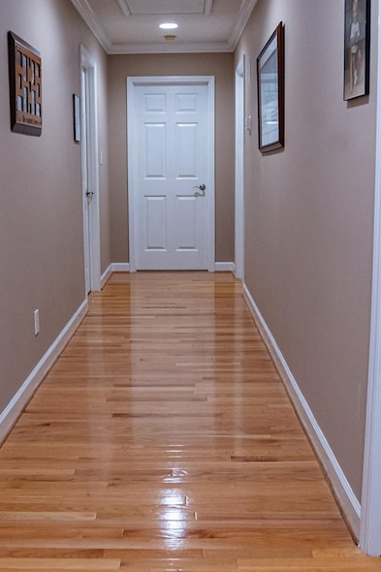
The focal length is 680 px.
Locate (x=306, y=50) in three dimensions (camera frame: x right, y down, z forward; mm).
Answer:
(504, -1022, 2940)

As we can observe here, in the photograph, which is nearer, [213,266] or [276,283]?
[276,283]

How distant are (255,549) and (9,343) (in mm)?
1509

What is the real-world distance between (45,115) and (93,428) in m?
1.82

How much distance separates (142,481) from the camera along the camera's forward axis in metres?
2.50

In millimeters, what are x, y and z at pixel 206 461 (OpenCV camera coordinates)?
(63, 689, 2667)

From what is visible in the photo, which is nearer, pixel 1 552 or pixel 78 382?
pixel 1 552

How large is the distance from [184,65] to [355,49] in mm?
5320

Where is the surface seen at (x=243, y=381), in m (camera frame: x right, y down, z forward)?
(0.29, 0.51, 3.67)

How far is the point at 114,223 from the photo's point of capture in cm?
735

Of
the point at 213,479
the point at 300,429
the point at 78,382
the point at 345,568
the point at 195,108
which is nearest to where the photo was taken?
the point at 345,568

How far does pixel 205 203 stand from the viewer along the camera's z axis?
7384 millimetres

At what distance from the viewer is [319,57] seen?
8.76 ft

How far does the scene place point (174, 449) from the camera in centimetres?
279

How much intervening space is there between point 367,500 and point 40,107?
8.65 ft

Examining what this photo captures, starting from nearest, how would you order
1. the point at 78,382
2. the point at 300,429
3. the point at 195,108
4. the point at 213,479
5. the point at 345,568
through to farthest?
1. the point at 345,568
2. the point at 213,479
3. the point at 300,429
4. the point at 78,382
5. the point at 195,108

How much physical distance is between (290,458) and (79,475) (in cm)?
83

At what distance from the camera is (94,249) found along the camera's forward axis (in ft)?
20.7

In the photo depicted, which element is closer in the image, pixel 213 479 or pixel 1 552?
pixel 1 552

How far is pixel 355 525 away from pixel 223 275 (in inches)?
202

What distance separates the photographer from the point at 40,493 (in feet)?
7.89

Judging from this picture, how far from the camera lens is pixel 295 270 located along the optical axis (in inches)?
131

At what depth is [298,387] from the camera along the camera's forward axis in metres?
3.24
